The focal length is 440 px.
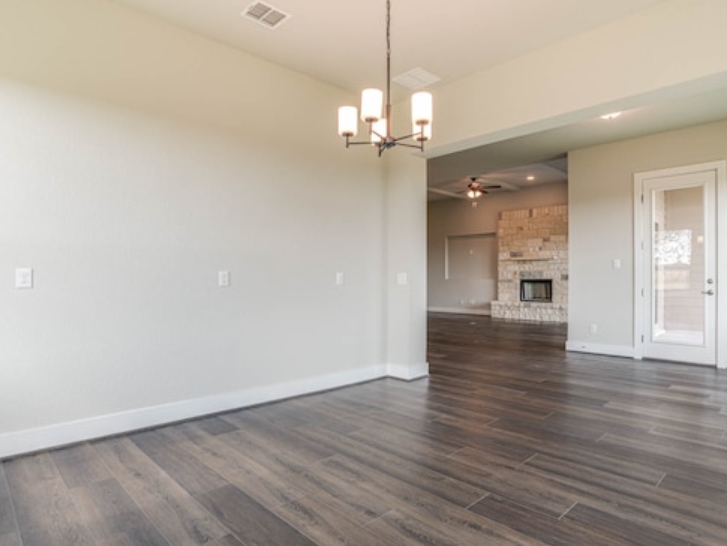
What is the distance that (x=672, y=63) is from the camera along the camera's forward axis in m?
2.96

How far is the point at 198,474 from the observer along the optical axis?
2.46 metres

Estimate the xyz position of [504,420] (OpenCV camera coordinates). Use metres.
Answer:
(1.09, 1.14, 3.35)

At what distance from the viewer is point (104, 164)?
3.02m

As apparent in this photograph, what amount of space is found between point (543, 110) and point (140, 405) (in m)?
3.88

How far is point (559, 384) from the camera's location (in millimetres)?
4444

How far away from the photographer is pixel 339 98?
4.44 metres

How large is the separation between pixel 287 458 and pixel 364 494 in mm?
668

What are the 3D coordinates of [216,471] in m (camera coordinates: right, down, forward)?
(-0.84, 1.14, 2.49)

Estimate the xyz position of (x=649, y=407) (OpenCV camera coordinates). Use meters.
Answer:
(2.42, 1.13, 3.65)

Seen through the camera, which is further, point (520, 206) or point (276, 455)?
point (520, 206)

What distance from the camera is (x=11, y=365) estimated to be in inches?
105

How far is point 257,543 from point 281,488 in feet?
1.60

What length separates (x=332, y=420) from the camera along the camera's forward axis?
3.37m

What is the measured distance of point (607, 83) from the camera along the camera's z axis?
3.25 meters

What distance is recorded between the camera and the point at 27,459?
2651 millimetres

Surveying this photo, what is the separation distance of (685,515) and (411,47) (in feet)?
11.7

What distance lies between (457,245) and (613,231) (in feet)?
22.1

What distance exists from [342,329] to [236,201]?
1.65 m

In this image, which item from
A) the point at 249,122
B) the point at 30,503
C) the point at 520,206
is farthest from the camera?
the point at 520,206

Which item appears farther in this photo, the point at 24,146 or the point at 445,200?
the point at 445,200

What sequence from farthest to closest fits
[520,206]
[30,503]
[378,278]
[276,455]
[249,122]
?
[520,206], [378,278], [249,122], [276,455], [30,503]

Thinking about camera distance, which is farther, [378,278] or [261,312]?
[378,278]
